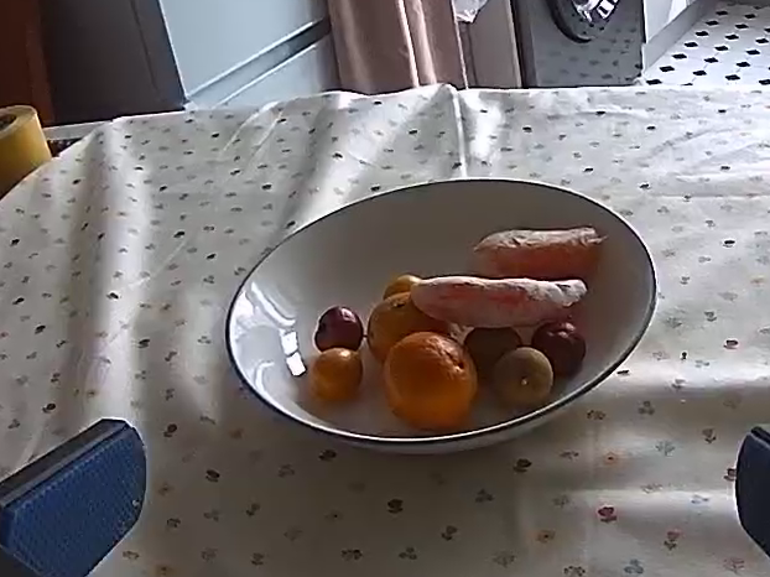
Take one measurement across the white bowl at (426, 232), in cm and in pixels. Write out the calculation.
Physical span ≈ 20.0 cm
Edges: (229, 353), (655, 282)
Span in pixels = √((655 - 229)² + (353 - 282)²) = 432 px
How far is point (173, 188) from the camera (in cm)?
65.4
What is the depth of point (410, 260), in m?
0.503
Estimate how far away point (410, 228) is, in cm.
51.0
